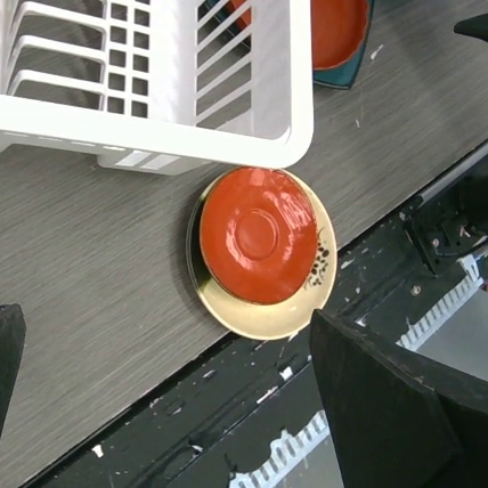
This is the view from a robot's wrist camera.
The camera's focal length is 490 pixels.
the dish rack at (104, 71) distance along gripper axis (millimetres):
248
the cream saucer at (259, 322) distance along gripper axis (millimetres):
143
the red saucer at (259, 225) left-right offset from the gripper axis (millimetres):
right 78
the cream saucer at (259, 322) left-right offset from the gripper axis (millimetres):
right 77
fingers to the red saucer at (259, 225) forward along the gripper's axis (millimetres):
211
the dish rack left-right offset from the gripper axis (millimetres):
left 46
